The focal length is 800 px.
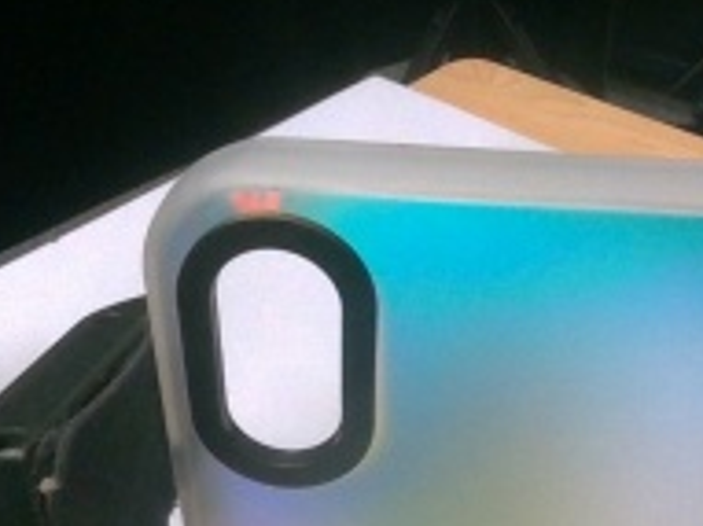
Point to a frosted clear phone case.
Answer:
(517, 465)

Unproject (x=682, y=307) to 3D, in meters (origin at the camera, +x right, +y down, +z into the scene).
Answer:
(0.029, 0.004, 0.068)

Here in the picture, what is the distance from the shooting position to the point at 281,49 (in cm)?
136.3

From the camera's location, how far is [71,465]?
0.068 metres

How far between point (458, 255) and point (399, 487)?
0.026 m

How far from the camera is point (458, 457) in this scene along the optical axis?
77 millimetres

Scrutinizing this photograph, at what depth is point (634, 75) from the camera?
1600mm

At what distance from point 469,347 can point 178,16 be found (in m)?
1.203

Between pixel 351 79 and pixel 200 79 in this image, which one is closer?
pixel 200 79

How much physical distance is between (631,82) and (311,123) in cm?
131.2

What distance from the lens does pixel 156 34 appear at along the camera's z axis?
1176 mm

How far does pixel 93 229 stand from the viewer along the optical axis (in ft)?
1.528

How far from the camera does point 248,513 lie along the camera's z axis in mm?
82

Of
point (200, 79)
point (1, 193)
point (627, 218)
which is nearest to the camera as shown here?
point (627, 218)

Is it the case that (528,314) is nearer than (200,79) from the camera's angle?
Yes

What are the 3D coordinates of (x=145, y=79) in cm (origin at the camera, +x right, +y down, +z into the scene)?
(-29.2, -26.3, 118.6)

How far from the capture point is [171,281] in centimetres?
7.2
